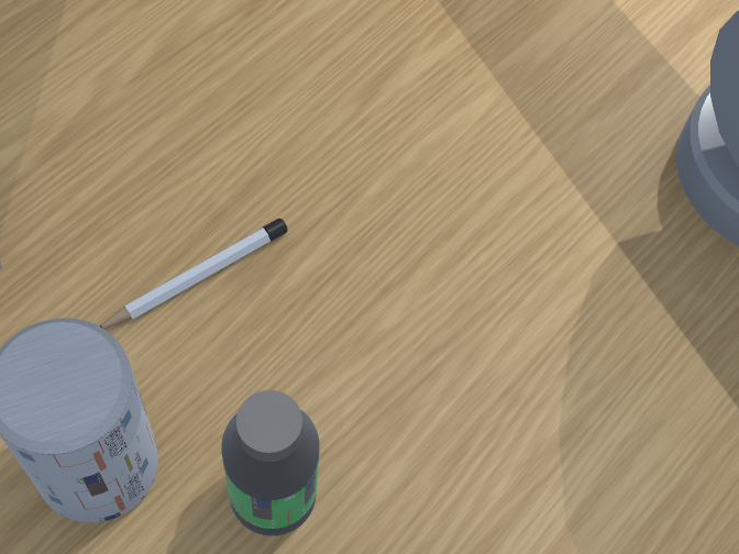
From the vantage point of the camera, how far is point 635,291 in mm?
676

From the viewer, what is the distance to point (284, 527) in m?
0.582

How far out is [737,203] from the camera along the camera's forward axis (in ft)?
2.195

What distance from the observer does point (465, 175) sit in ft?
2.319

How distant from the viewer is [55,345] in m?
0.505

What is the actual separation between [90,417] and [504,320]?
0.268m

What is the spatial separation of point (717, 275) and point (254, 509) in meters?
0.321

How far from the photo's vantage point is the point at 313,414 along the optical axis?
62.7 centimetres

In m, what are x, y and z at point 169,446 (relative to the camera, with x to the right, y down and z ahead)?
(-0.110, 0.094, 0.613)

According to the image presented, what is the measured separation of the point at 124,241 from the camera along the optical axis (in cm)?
67.0

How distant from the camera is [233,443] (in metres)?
0.521

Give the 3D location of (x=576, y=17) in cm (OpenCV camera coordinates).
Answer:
(14.3, -17.9, 77.2)

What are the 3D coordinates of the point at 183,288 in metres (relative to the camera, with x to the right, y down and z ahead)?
(-0.109, 0.007, 0.651)

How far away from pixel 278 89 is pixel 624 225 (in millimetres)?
238

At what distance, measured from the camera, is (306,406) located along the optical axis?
2.063 feet

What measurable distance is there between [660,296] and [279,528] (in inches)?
10.58
